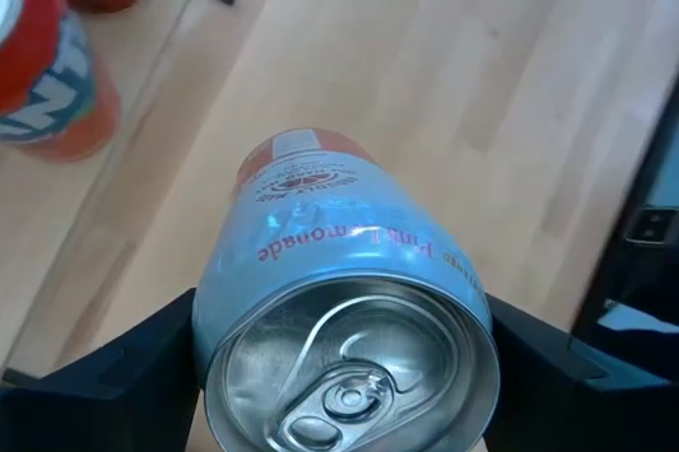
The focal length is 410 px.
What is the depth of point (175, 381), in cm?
7.3
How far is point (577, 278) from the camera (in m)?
0.479
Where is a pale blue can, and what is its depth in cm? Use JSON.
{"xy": [347, 332], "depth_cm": 8.4}
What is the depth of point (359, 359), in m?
0.085
